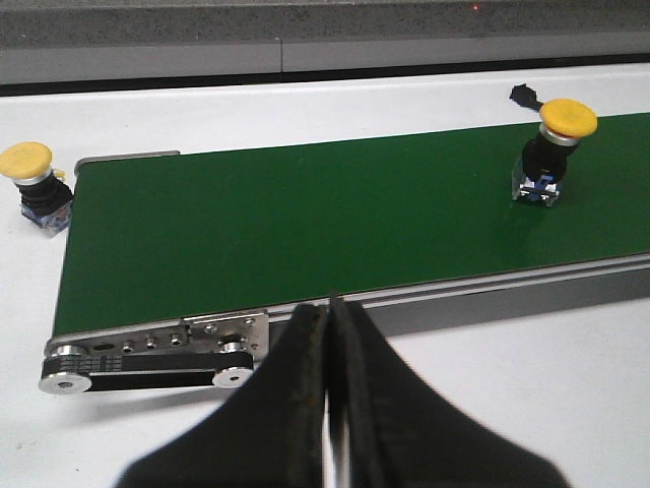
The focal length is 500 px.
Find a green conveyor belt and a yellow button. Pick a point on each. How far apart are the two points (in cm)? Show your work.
Green conveyor belt: at (177, 236), depth ≈ 35.1 cm
Yellow button: at (567, 117), depth ≈ 33.4 cm
Gap in the image plane ≈ 27.7 cm
Depth gap = 35.1 - 33.4 = 1.7 cm
Straight-line distance = sqrt(gap in the image plane^2 + depth gap^2) = sqrt(27.7^2 + 1.7^2) = 27.8 cm
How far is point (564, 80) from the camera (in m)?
0.621
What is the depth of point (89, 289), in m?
0.320
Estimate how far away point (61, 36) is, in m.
0.501
